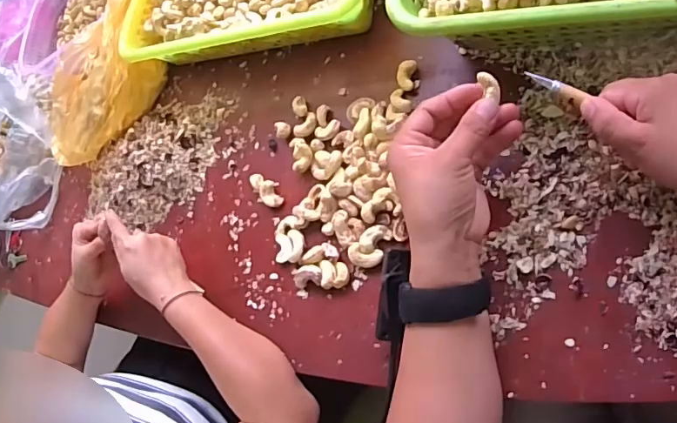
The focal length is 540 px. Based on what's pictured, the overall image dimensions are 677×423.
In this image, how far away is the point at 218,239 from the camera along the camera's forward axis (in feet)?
1.761

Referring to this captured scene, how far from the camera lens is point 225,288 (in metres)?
0.519

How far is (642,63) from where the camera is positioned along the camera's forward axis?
35.0 cm

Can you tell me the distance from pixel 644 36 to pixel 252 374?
0.416 metres

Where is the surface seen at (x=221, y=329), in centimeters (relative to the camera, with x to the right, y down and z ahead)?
(-9.9, 10.3, 44.4)

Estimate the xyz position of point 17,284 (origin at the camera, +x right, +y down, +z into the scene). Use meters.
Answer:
(-0.504, 0.130, 0.735)

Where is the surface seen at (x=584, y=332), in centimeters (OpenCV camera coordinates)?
(17.7, 9.2, 35.2)

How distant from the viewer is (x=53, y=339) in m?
0.577

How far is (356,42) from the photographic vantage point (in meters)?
0.525

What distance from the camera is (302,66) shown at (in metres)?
0.545

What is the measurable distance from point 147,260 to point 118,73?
0.896 feet

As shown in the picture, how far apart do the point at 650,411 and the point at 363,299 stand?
278 millimetres

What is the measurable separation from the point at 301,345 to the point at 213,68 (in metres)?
0.346

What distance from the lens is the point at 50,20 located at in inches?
32.50

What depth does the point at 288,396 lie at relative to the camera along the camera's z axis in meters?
0.430

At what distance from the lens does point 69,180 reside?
0.707 m
